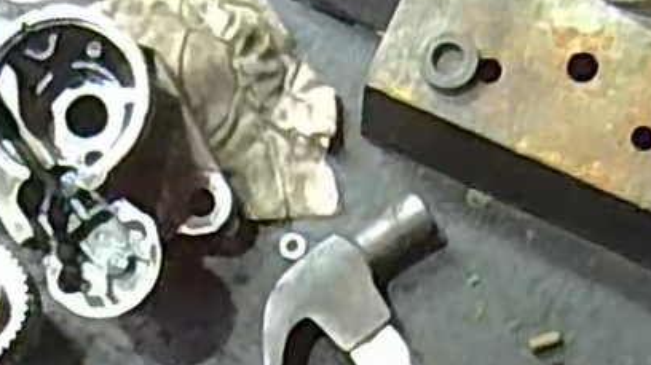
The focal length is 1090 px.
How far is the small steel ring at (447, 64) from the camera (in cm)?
50.6
